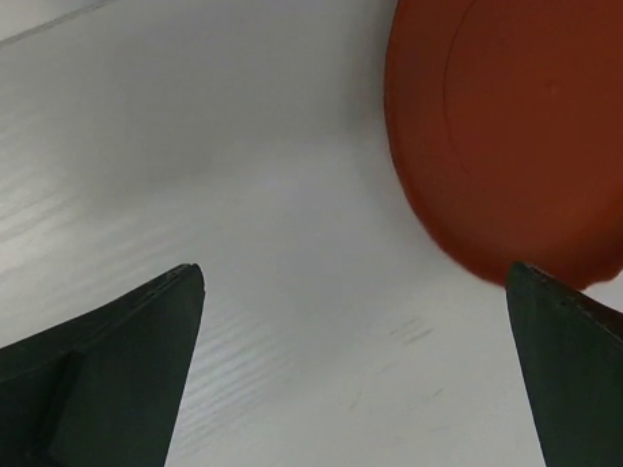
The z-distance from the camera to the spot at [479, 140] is 20.8 cm.
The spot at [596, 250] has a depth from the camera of 23.5 cm.
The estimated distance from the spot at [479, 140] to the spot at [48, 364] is 17.4 cm.
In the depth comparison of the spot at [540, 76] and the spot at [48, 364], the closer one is the spot at [48, 364].
